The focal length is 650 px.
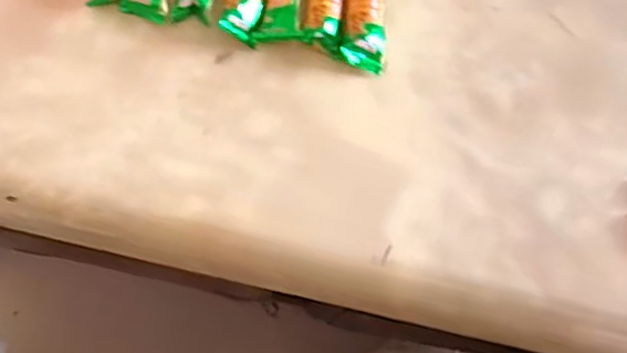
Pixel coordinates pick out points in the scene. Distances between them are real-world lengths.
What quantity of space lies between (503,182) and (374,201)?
0.082m

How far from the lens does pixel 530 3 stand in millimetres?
482

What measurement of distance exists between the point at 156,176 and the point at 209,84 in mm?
71

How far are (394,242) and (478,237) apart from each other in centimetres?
4.9

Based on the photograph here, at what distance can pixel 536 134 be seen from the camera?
446mm

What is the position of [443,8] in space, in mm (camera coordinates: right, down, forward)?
(84, -114, 464)

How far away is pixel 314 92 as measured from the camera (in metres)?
0.421

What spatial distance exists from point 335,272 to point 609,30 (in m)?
0.261

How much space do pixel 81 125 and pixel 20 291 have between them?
0.563m

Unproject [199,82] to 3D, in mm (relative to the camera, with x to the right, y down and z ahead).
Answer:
(-72, -60, 407)

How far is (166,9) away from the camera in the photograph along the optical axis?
41.0cm

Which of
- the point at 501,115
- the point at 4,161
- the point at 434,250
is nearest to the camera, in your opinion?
the point at 4,161

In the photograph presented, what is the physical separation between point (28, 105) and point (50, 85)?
0.019m

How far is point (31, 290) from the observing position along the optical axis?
2.779 ft

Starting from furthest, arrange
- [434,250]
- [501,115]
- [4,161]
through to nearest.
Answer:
[501,115] > [434,250] > [4,161]

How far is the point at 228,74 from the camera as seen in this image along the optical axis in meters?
0.414

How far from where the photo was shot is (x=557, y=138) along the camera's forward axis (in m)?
0.448

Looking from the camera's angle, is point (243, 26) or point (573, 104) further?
point (573, 104)

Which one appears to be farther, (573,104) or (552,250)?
(573,104)

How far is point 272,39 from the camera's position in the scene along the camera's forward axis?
418 mm

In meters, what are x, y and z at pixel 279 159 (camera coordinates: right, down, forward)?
(-0.022, -0.010, 0.401)

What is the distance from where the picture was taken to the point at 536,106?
454 millimetres

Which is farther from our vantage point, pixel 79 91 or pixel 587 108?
pixel 587 108
